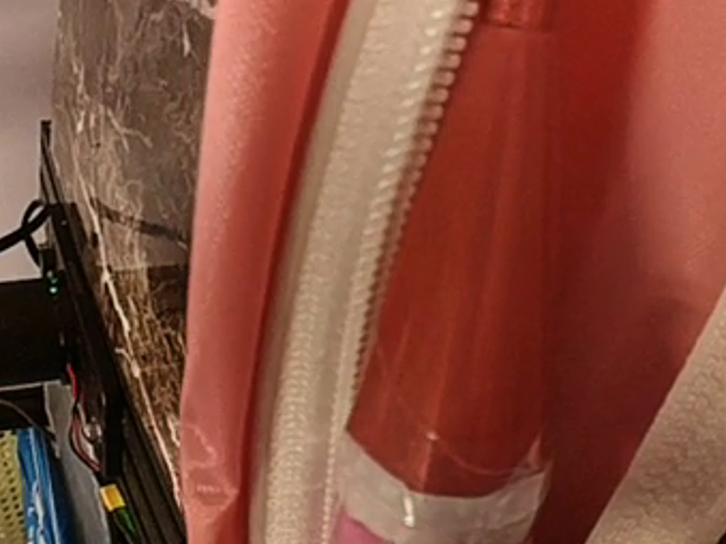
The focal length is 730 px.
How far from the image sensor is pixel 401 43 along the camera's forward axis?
68 mm

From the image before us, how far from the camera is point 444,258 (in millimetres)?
68

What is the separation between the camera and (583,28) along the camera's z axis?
6.9cm

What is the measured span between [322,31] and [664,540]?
0.222ft

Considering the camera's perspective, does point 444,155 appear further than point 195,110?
No

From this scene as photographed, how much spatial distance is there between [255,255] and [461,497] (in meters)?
0.037

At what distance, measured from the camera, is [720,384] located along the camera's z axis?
6.6 centimetres

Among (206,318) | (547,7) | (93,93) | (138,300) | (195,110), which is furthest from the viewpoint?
(93,93)

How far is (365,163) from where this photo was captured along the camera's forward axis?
2.89 inches

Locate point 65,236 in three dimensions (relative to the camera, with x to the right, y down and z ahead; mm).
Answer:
(-188, -22, 437)

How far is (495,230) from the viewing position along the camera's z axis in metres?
0.066

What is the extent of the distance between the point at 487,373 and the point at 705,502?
2.9 cm

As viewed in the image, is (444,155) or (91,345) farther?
(91,345)

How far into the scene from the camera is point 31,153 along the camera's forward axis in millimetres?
566

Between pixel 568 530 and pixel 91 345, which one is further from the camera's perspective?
pixel 91 345

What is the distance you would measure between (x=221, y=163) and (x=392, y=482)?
41mm

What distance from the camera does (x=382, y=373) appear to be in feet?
0.237

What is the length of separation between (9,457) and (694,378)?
839 millimetres

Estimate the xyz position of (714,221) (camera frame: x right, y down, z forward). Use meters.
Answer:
(0.034, -0.005, 0.065)

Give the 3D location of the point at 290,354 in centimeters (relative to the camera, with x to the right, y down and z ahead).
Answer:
(-0.9, 1.0, 8.7)

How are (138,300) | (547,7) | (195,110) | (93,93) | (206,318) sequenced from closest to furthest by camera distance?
(547,7) < (206,318) < (195,110) < (138,300) < (93,93)

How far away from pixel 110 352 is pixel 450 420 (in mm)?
324

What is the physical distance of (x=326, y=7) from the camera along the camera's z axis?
7.6 cm
